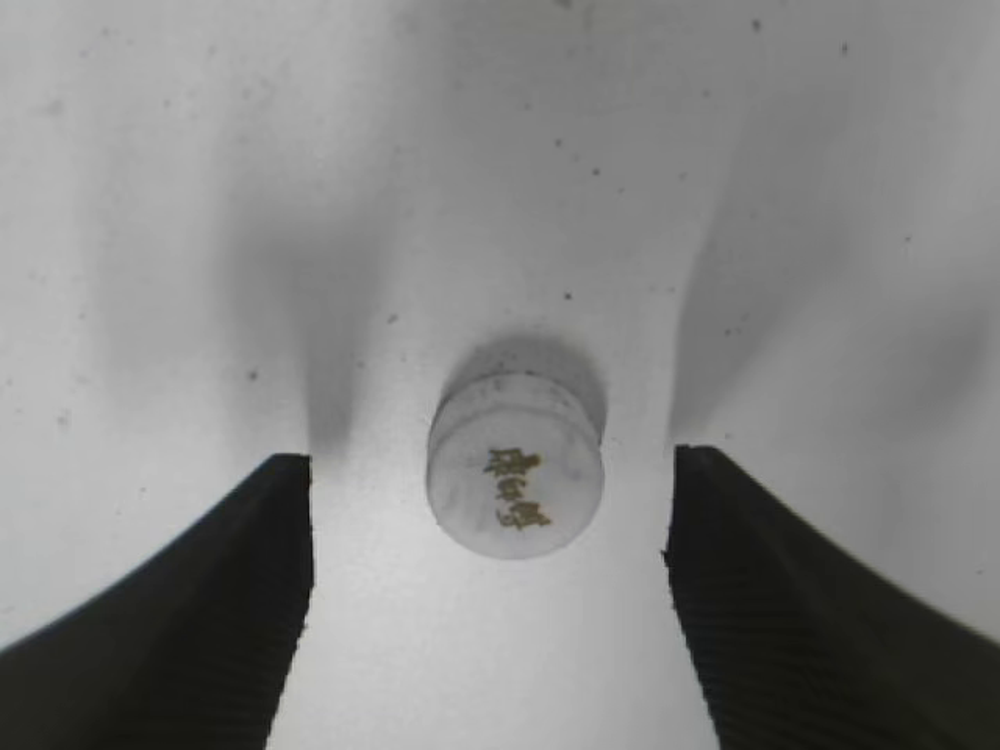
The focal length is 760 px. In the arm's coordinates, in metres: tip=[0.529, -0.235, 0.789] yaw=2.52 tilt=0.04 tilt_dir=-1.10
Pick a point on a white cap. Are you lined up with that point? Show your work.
White cap: at (516, 471)
Going straight down, the gripper lands at: (496, 506)
Error right in the picture ≈ 0.003 m
Error up in the picture ≈ 0.006 m
Picture right, in the arm's axes = (cos(yaw), sin(yaw)) = (cos(2.52), sin(2.52)) = (-0.813, 0.582)
Picture up, in the arm's axes = (-sin(yaw), cos(yaw)) = (-0.582, -0.813)
Move = error right × picture right + error up × picture up = 0.003 × (-0.813, 0.582) + 0.006 × (-0.582, -0.813) = (-0.006, -0.003) m
Goal = tip + move = (0.529, -0.235) + (-0.006, -0.003) = (0.523, -0.238) m
Length of the move = √((-0.006)² + (-0.003)²) = 0.007 m
Lined up (within 0.02 m)? 0.007 < 0.02, so yes
